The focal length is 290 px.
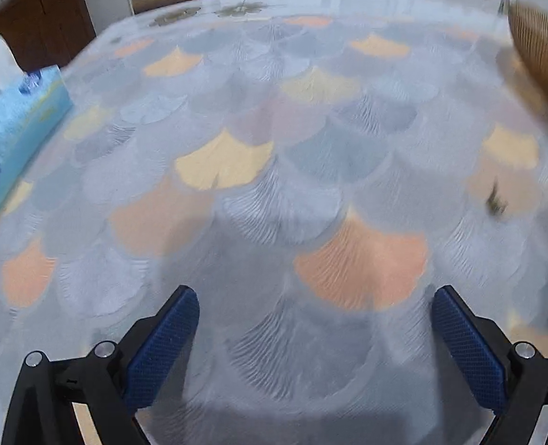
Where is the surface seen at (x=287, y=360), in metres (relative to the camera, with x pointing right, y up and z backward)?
(0.004, -0.053, -0.104)

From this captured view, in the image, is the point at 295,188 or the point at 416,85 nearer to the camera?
the point at 295,188

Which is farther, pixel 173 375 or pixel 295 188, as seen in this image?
pixel 295 188

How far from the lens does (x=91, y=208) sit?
152mm

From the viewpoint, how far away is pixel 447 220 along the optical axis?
12.7 cm

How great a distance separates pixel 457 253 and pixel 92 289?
7.03 inches

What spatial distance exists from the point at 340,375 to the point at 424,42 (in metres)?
0.302

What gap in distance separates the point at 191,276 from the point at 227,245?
0.86 inches

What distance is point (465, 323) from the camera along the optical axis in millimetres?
75

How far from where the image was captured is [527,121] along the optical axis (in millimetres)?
164

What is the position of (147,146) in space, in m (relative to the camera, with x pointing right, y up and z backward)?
(-0.083, 0.048, -0.174)

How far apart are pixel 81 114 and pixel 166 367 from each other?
0.237 metres

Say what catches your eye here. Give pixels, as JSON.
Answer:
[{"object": "blue tissue box", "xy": [5, 127]}]

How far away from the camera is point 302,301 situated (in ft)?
0.381

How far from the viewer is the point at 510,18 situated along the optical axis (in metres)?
0.153

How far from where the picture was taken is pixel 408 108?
0.570 ft

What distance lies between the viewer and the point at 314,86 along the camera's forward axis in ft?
0.627

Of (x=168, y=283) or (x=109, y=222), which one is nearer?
(x=168, y=283)
